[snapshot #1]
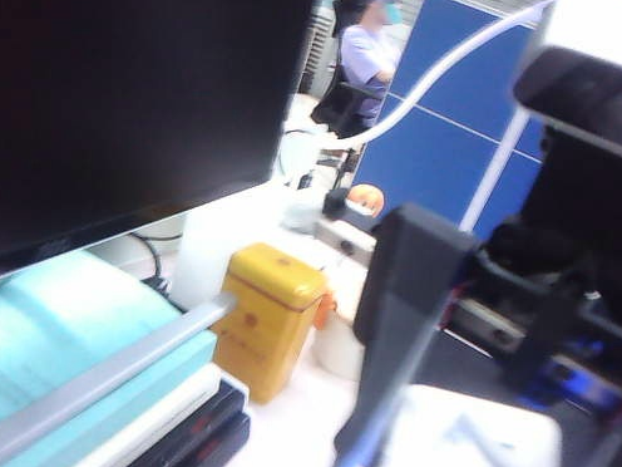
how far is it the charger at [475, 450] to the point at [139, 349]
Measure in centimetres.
30.9
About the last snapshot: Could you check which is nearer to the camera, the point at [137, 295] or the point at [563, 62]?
point at [563, 62]
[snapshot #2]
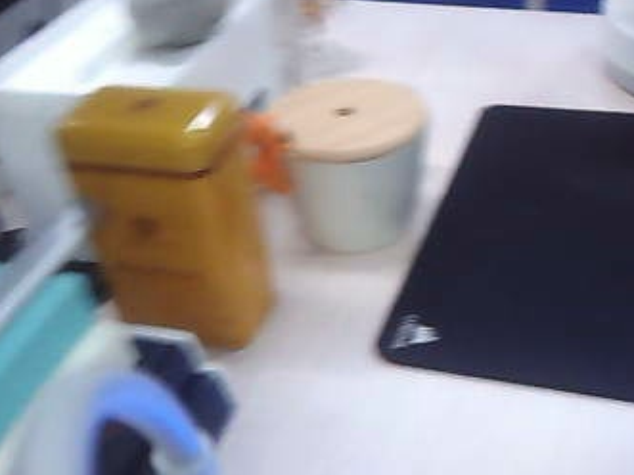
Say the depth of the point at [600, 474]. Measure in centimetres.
39.1
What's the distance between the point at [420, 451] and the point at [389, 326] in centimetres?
9.3
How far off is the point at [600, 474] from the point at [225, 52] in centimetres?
34.2
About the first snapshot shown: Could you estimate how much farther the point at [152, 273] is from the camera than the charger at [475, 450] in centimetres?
50.9
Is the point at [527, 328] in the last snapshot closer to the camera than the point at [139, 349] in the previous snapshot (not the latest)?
no
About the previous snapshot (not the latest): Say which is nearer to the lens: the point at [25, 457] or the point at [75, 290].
point at [25, 457]
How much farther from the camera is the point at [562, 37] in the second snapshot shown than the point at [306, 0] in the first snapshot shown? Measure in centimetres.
33.3
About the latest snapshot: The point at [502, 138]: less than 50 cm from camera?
no
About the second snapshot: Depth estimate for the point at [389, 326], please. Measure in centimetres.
49.1
